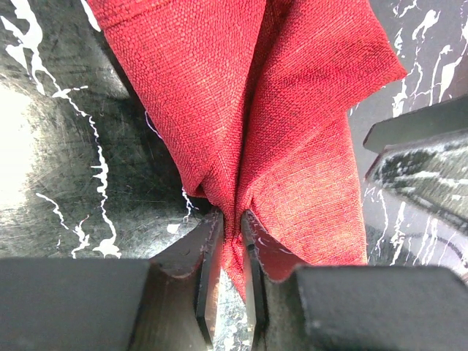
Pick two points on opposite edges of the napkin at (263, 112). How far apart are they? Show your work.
Actual span ~ 9.6 cm
Edge pixels: (173, 159), (391, 47)
Apparent span = sqrt((391 - 173)**2 + (159 - 47)**2) = 245 px
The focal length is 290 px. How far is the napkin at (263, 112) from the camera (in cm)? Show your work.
Depth = focal length * actual span / apparent span = 290 * 9.6 / 245 = 11.4 cm
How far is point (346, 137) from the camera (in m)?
0.143
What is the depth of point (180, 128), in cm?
10.1
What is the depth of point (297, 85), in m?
0.108
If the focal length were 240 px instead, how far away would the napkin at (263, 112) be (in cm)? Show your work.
Depth = focal length * actual span / apparent span = 240 * 9.6 / 245 = 9.4 cm
